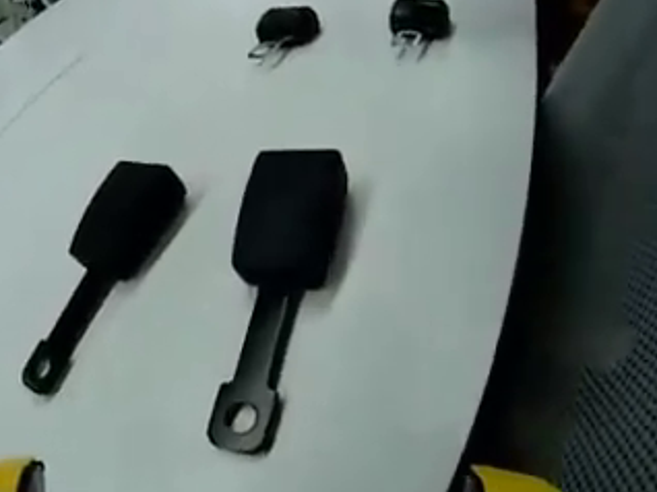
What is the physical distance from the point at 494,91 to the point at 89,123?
35.6 centimetres

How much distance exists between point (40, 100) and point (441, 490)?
0.554 m

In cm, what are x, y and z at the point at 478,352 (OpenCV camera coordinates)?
(7.0, 4.7, 18.9)

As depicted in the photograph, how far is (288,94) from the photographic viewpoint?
0.326 metres

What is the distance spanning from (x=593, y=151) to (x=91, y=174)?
0.355 metres

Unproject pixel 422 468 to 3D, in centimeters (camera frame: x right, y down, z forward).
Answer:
(4.2, 9.0, 16.3)

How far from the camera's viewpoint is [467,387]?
180 mm

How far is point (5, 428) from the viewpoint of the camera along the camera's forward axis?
187 millimetres

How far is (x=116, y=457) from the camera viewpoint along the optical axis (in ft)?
0.580

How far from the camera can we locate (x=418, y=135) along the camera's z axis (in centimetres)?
27.7

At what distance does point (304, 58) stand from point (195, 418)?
300 millimetres

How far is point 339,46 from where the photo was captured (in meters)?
0.361

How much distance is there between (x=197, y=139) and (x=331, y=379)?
20.9 centimetres

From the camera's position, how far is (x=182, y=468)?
172 mm

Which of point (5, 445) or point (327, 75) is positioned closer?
point (5, 445)

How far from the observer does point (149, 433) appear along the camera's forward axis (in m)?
0.184

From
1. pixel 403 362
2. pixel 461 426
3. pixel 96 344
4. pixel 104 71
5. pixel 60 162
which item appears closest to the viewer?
pixel 461 426

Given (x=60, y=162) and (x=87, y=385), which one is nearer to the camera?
(x=87, y=385)

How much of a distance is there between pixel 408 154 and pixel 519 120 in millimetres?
88

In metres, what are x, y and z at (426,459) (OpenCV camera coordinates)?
(0.044, 0.087, 0.165)

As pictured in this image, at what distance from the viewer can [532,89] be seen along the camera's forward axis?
0.293 m

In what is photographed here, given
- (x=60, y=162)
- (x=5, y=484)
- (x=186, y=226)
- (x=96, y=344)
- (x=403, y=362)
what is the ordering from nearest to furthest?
(x=5, y=484), (x=403, y=362), (x=96, y=344), (x=186, y=226), (x=60, y=162)

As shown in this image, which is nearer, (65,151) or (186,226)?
(186,226)
